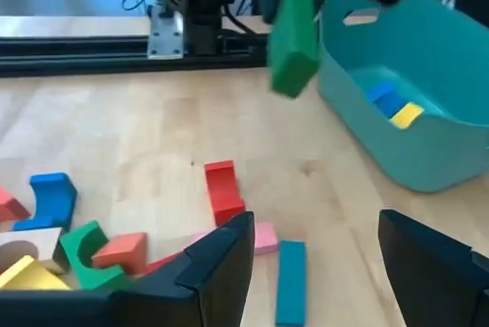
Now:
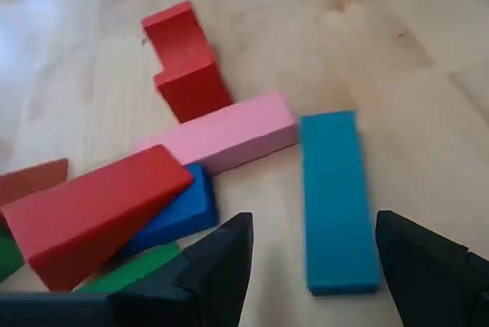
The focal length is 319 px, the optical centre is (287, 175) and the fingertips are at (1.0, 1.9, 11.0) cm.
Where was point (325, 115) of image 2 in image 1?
[293, 242]
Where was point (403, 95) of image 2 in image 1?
[328, 235]
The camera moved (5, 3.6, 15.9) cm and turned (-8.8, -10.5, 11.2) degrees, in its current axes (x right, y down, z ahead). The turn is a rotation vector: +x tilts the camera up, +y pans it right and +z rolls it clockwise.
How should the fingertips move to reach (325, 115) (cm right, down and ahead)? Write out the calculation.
In image 1: (293, 242)
Lens distortion: small
Without the rotation = (293, 242) rotated by (8.8, 10.5, -11.2) degrees = (360, 185)
Shift in y = 185 − 115 = 70 px
Pixels from centre = 185 − 175 = 10 px
Depth = (focal length × move down − pixels from centre × move ahead) / shift = (319 × 3.6 − 10 × 15.9) / 70 = (1148.4 − 159) / 70 = 989.4 / 70 = 14.1 cm
Right of the camera = (x − centre x) × depth / focal length = (325 − 287) × 14.1 / 319 = 1.7 cm
Down from the camera = (y − centre y) × depth / focal length = (115 − 175) × 14.1 / 319 = -2.7 cm
Offset = (right, down, depth) − fingertips = (1.7, -2.7, 14.1) − (1.0, 1.9, 11.0) = (0.7, -4.6, 3.1) cm
Between the fingers? no
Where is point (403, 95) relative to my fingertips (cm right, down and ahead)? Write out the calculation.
In image 1: (328, 235)
Lens distortion: small
Without the rotation = (328, 235) rotated by (8.8, 10.5, -11.2) degrees = (395, 172)
Shift in y = 172 − 95 = 77 px
Pixels from centre = 172 − 175 = -3 px
Depth = (focal length × move down − pixels from centre × move ahead) / shift = (319 × 3.6 − (-3) × 15.9) / 77 = (1148.4 − (-47.7)) / 77 = 1196.1 / 77 = 15.5 cm
Right of the camera = (x − centre x) × depth / focal length = (403 − 287) × 15.5 / 319 = 5.6 cm
Down from the camera = (y − centre y) × depth / focal length = (95 − 175) × 15.5 / 319 = -3.9 cm
Offset = (right, down, depth) − fingertips = (5.6, -3.9, 15.5) − (1.0, 1.9, 11.0) = (4.6, -5.8, 4.5) cm
Between the fingers? no
